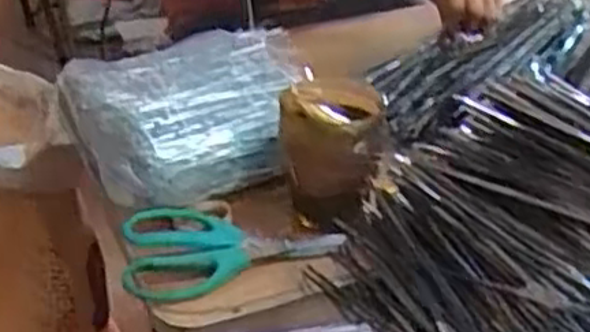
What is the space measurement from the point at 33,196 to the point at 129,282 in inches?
17.39

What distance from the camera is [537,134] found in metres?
0.646

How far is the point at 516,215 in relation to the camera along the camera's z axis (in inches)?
23.80

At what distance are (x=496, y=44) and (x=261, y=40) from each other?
0.254 m

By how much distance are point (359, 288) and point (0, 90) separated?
2.217ft

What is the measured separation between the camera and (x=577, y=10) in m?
0.912

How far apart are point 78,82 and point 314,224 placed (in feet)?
0.809

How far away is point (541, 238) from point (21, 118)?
0.762 meters

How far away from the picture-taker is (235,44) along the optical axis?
863mm

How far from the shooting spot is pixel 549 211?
1.939 feet

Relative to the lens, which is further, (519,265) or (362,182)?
(362,182)

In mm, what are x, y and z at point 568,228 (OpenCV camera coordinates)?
(178, 41, 579)

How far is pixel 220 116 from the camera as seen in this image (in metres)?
0.766

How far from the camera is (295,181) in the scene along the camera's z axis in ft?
2.432

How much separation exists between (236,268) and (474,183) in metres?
0.194

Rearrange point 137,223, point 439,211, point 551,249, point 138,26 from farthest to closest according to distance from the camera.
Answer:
point 138,26 > point 137,223 > point 439,211 > point 551,249

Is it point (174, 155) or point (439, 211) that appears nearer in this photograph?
point (439, 211)

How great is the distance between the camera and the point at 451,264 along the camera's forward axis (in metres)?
0.618

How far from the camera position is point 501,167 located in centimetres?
64.2

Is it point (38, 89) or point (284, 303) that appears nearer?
point (284, 303)

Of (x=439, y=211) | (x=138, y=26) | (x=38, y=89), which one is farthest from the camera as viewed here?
(x=138, y=26)

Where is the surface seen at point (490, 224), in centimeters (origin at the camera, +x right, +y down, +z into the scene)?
(13.5, 4.0, 61.3)

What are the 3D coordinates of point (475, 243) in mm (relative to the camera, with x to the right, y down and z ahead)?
(125, 53, 613)
